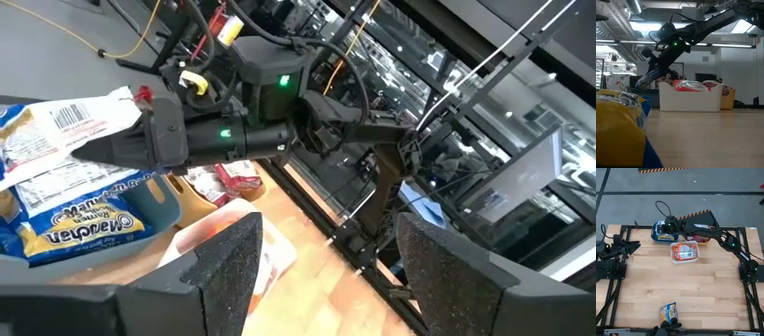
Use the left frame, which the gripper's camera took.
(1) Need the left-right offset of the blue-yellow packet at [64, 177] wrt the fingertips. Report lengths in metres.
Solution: 0.228 m to the left
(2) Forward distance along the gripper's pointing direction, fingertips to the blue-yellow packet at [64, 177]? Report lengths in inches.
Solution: 6.3 in
